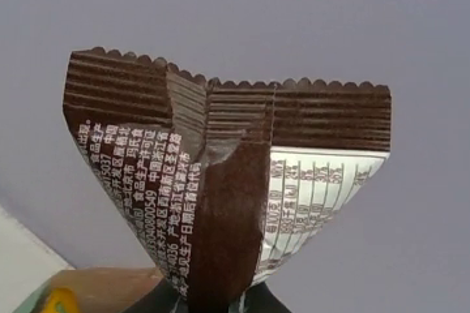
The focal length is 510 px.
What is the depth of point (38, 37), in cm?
49.7
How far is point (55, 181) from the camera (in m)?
0.598
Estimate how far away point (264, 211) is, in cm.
9.1
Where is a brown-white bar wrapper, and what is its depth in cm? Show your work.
Location: (226, 172)
Edge pixels: (202, 310), (231, 82)
Size in pixels = √((231 − 202)² + (310 − 82)²) = 230 px
True size ≈ 4.3 cm
Depth = focal length × true size / size in pixels = 510 × 4.3 / 230 = 9.5 cm
